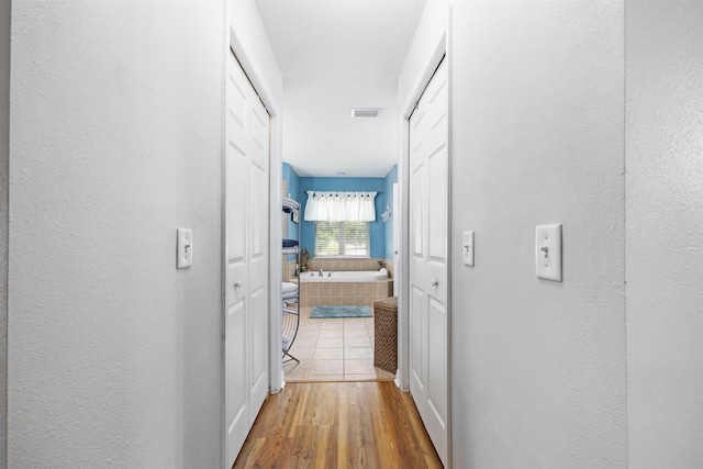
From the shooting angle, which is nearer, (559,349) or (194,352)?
(559,349)

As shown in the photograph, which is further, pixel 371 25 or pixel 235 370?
pixel 371 25

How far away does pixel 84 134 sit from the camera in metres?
0.64

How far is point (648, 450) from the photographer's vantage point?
55cm

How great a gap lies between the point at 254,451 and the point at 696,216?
1.95 meters

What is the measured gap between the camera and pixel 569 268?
0.69m

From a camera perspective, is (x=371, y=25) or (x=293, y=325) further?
(x=293, y=325)

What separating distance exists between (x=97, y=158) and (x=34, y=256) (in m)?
0.23

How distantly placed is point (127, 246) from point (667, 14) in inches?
42.1

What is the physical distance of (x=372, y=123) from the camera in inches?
149

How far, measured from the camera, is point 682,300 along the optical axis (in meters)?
0.52

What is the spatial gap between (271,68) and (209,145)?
1.29 meters

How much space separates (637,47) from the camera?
543mm

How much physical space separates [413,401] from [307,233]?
5071 millimetres

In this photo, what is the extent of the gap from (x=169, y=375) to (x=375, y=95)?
2.69 m

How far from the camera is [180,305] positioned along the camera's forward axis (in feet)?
3.45

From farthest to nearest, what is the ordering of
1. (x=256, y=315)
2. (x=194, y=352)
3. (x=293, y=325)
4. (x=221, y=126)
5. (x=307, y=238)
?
(x=307, y=238) → (x=293, y=325) → (x=256, y=315) → (x=221, y=126) → (x=194, y=352)

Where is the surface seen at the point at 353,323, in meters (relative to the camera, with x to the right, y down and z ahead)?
(0.02, 1.14, 4.51)

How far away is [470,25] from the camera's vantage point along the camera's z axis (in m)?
1.24

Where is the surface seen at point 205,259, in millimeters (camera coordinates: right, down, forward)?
(-522, 91, 1262)

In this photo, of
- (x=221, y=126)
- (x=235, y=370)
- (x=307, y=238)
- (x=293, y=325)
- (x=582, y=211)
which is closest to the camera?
(x=582, y=211)

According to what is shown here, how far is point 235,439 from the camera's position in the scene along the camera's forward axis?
1659 mm

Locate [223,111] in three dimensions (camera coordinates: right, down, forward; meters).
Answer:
(-0.51, -0.49, 1.40)
